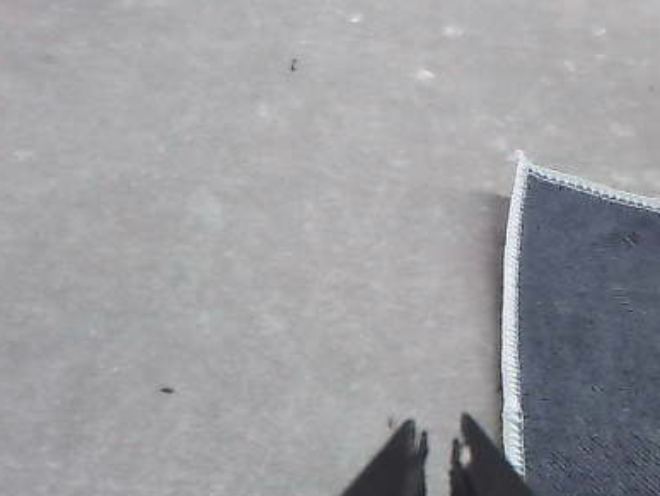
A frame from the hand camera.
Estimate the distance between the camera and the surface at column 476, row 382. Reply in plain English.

Around 27.2 centimeters.

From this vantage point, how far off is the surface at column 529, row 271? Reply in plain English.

About 31.7 centimeters from the camera.

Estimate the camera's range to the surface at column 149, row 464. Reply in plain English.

I'd estimate 24.0 centimeters.

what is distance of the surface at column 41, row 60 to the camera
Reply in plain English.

Maybe 43.4 centimeters.

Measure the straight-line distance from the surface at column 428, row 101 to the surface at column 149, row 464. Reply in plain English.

It comes to 27.2 centimeters.

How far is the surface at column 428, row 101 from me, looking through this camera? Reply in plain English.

44.0 centimeters.

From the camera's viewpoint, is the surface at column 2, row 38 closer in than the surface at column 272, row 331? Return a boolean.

false

